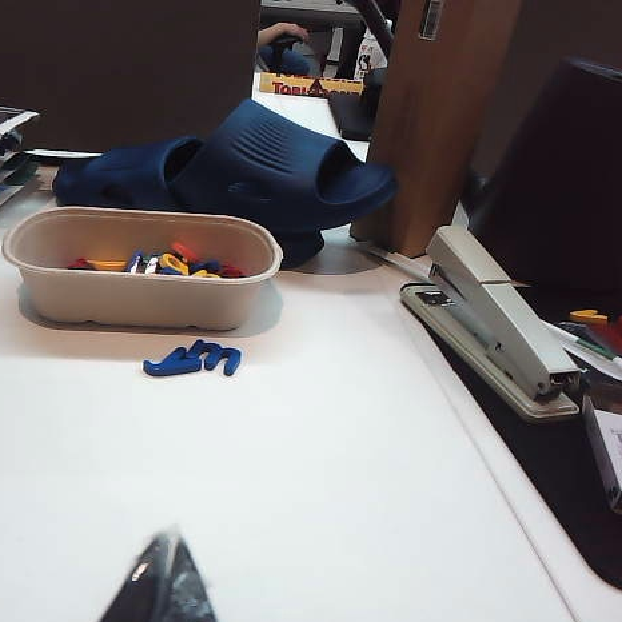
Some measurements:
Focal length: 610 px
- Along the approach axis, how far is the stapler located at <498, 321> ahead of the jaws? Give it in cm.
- 27 centimeters.
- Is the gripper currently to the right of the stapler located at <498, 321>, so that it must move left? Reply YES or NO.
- NO.
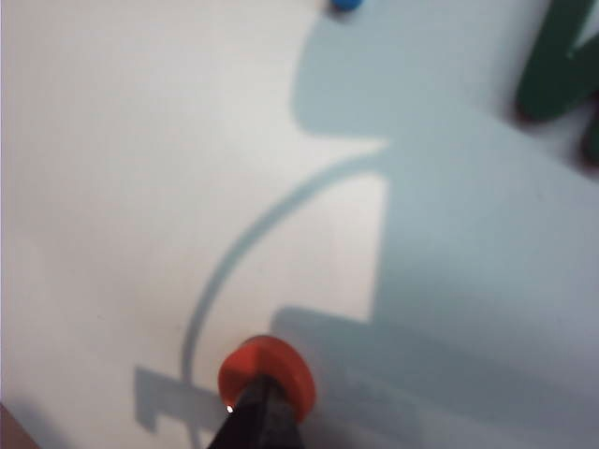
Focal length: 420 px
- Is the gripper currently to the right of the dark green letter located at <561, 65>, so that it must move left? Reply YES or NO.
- NO.
